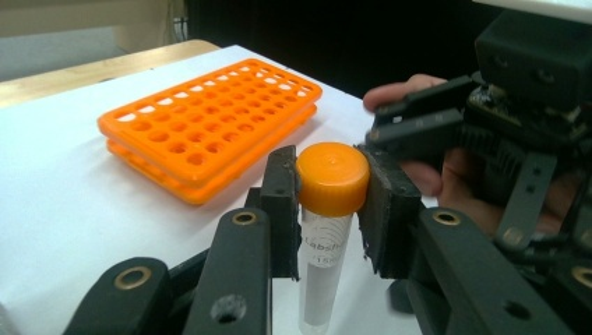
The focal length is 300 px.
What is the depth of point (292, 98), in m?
0.372
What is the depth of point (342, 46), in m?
1.083
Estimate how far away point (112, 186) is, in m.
0.278
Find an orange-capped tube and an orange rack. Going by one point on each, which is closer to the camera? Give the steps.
Orange-capped tube: pixel (331, 164), depth ≈ 9.4 cm
Orange rack: pixel (194, 133), depth ≈ 28.2 cm
Depths: 9.4 < 28.2
Closer: orange-capped tube
